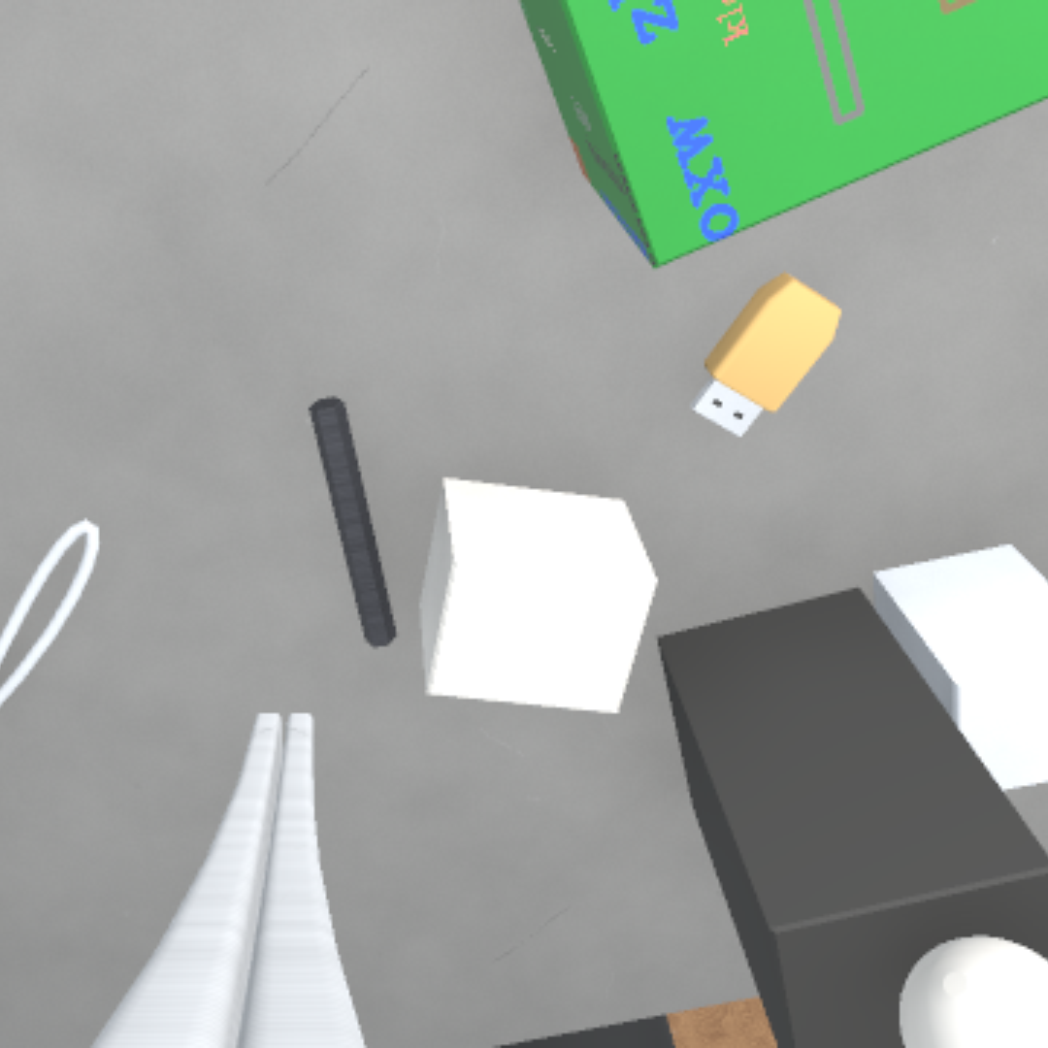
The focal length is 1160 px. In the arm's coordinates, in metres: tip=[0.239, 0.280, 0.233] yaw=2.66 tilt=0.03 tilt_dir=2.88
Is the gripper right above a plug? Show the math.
Plug: at (767, 353)
Where the gripper would land: (329, 300)
Error right in the picture ≈ 0.097 m
Error up in the picture ≈ -0.008 m
Picture right, in the arm's axes = (cos(yaw), sin(yaw)) = (cos(2.66), sin(2.66)) = (-0.886, 0.463)
Picture up, in the arm's axes = (-sin(yaw), cos(yaw)) = (-0.463, -0.886)
Move = error right × picture right + error up × picture up = 0.097 × (-0.886, 0.463) + (-0.008) × (-0.463, -0.886) = (-0.082, 0.052) m
Target = tip + move = (0.239, 0.280) + (-0.082, 0.052) = (0.157, 0.332) m
Length of the move = √((-0.082)² + 0.052²) = 0.097 m
Lined up (within 0.02 m)? 0.097 ≥ 0.02, so no
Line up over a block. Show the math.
Block: at (534, 598)
Where the gripper would land: (329, 300)
Error right in the picture ≈ 0.045 m
Error up in the picture ≈ -0.053 m
Picture right, in the arm's axes = (cos(yaw), sin(yaw)) = (cos(2.66), sin(2.66)) = (-0.886, 0.463)
Picture up, in the arm's axes = (-sin(yaw), cos(yaw)) = (-0.463, -0.886)
Move = error right × picture right + error up × picture up = 0.045 × (-0.886, 0.463) + (-0.053) × (-0.463, -0.886) = (-0.015, 0.068) m
Target = tip + move = (0.239, 0.280) + (-0.015, 0.068) = (0.224, 0.348) m
Length of the move = √((-0.015)² + 0.068²) = 0.070 m
Lined up before moving (within 0.02 m)? 0.070 ≥ 0.02, so no
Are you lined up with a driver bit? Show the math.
Driver bit: at (353, 519)
Where the gripper would land: (329, 300)
Error right in the picture ≈ 0.006 m
Error up in the picture ≈ -0.052 m
Picture right, in the arm's axes = (cos(yaw), sin(yaw)) = (cos(2.66), sin(2.66)) = (-0.886, 0.463)
Picture up, in the arm's axes = (-sin(yaw), cos(yaw)) = (-0.463, -0.886)
Move = error right × picture right + error up × picture up = 0.006 × (-0.886, 0.463) + (-0.052) × (-0.463, -0.886) = (0.019, 0.049) m
Target = tip + move = (0.239, 0.280) + (0.019, 0.049) = (0.258, 0.329) m
Length of the move = √(0.019² + 0.049²) = 0.053 m
Lined up (within 0.02 m)? 0.053 ≥ 0.02, so no
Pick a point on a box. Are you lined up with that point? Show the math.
Box: at (842, 816)
Where the gripper would land: (329, 300)
Error right in the picture ≈ 0.107 m
Error up in the picture ≈ -0.083 m
Picture right, in the arm's axes = (cos(yaw), sin(yaw)) = (cos(2.66), sin(2.66)) = (-0.886, 0.463)
Picture up, in the arm's axes = (-sin(yaw), cos(yaw)) = (-0.463, -0.886)
Move = error right × picture right + error up × picture up = 0.107 × (-0.886, 0.463) + (-0.083) × (-0.463, -0.886) = (-0.056, 0.123) m
Target = tip + move = (0.239, 0.280) + (-0.056, 0.123) = (0.183, 0.403) m
Length of the move = √((-0.056)² + 0.123²) = 0.135 m
Lined up (within 0.02 m)? 0.135 ≥ 0.02, so no
